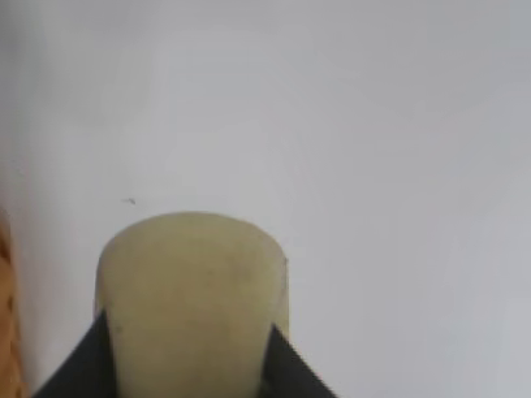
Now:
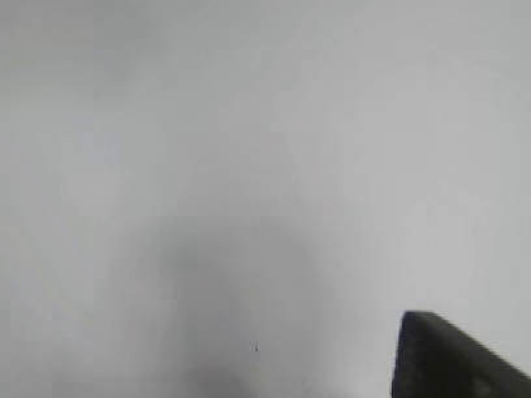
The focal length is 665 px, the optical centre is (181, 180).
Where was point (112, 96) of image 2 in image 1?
out of view
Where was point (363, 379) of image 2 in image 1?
out of view
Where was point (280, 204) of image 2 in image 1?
out of view
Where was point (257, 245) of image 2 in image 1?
out of view
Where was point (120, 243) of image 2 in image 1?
out of view
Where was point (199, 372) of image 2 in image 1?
out of view
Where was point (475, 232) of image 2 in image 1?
out of view
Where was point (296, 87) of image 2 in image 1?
out of view
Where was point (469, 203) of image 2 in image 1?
out of view
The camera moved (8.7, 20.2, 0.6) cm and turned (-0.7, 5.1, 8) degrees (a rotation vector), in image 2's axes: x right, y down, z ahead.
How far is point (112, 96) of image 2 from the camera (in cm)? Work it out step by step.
Match in image 1: out of view, so can't triangulate
Depth ≈ 29.8 cm
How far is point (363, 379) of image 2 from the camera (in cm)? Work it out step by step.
Match in image 1: out of view, so can't triangulate
Depth ≈ 31.7 cm
